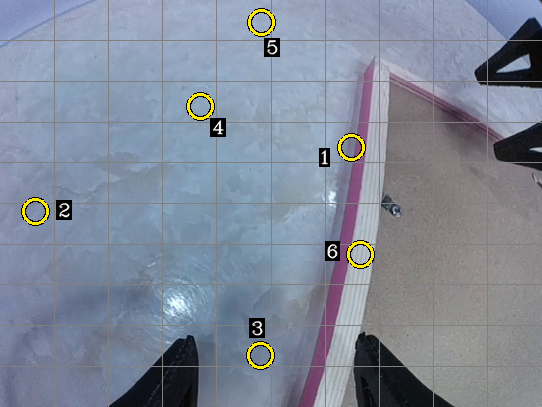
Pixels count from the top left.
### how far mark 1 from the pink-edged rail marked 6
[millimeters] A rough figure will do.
80 mm.

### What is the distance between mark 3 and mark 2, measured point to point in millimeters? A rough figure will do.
154 mm.

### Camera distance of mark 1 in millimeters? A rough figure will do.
197 mm.

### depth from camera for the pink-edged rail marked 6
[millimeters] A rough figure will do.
153 mm.

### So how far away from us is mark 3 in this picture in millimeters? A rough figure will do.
139 mm.

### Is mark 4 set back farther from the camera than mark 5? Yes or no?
No.

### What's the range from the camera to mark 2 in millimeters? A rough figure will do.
140 mm.

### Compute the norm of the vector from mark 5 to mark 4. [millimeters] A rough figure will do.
114 mm.

